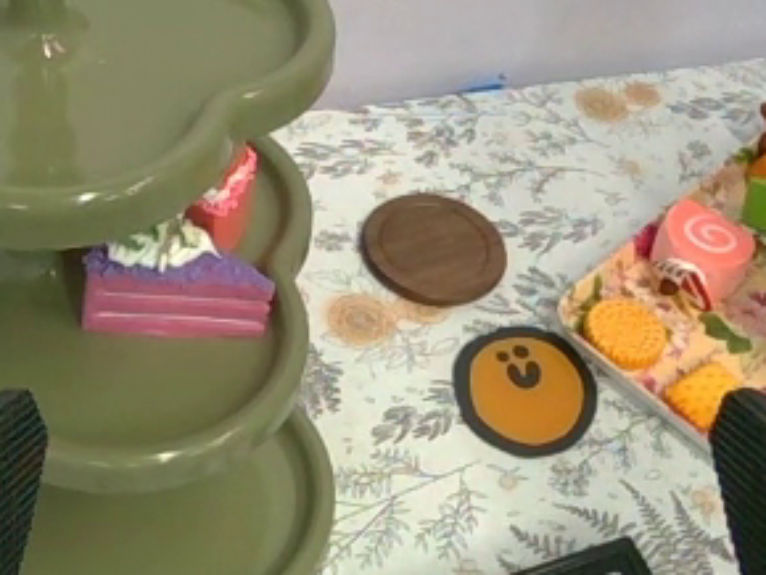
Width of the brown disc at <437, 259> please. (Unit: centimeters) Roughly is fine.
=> about 9 centimeters
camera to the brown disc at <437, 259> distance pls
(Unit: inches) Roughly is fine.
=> about 27 inches
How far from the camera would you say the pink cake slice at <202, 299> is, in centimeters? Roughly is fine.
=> about 44 centimeters
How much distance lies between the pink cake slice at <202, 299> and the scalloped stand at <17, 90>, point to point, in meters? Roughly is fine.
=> about 0.11 meters
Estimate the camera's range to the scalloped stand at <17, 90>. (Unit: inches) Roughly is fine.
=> about 14 inches
